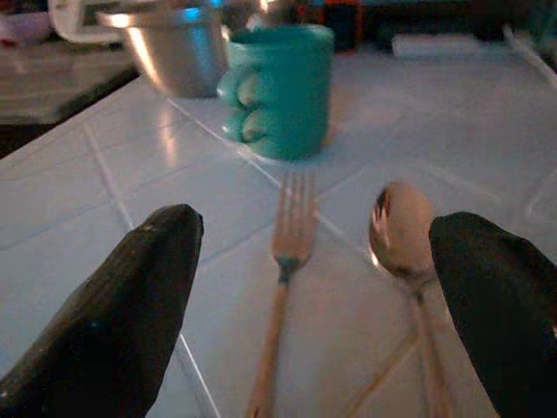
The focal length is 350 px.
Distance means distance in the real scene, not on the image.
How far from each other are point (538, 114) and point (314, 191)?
0.26 m

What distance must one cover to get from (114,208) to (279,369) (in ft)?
0.55

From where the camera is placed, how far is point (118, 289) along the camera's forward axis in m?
0.06

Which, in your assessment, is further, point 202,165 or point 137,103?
point 137,103

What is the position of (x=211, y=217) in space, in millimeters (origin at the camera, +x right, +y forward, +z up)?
(-43, 229, -8)

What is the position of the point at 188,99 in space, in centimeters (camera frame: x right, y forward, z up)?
(-11.3, 44.3, 13.3)

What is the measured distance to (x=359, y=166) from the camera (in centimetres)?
27.1

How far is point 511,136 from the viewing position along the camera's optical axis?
30.3cm

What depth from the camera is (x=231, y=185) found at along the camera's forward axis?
0.26m

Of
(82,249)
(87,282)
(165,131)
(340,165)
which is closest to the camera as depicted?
(87,282)

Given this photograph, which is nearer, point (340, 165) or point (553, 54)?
point (340, 165)

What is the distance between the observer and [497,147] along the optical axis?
287 mm

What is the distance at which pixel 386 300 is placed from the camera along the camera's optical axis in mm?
165

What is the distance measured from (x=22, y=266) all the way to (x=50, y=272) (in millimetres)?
20

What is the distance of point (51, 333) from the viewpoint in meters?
0.06

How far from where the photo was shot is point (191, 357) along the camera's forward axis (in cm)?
14.8

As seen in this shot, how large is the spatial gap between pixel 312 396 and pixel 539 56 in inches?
21.94

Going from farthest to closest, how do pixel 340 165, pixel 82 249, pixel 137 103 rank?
1. pixel 137 103
2. pixel 340 165
3. pixel 82 249

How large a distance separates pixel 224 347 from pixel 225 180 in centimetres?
14.2

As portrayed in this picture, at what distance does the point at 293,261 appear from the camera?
190mm

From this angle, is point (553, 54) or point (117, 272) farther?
point (553, 54)

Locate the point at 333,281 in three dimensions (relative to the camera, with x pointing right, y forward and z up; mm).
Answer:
(28, 177, -39)

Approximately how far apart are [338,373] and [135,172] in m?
0.22
